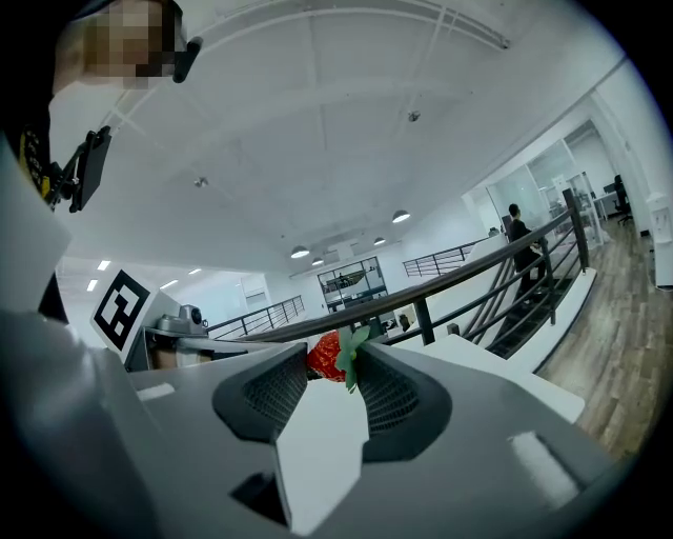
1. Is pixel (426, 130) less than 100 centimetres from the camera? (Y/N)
N
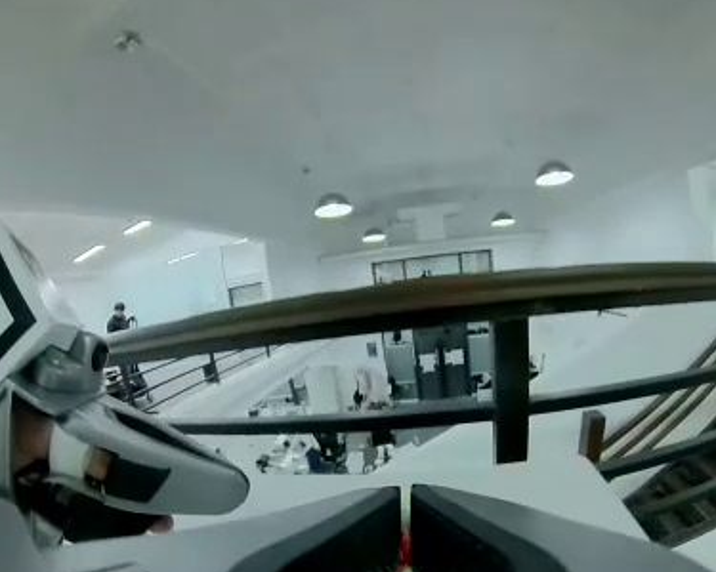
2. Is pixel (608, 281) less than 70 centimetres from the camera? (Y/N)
Y
